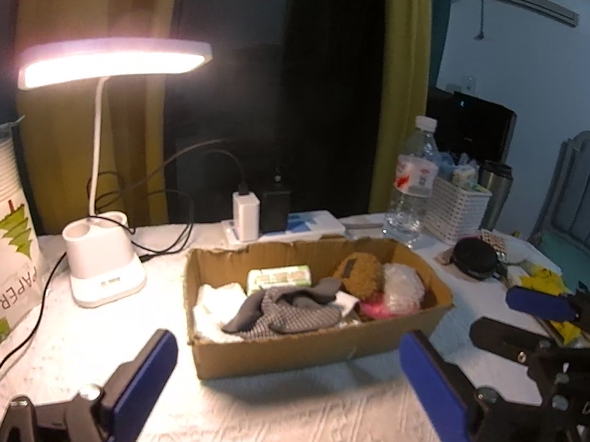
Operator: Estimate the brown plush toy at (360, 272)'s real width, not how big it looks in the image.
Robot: Around 4.8 centimeters
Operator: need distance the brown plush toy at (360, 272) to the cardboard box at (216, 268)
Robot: Around 15.6 centimeters
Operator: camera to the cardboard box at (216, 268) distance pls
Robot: Around 31.0 centimeters
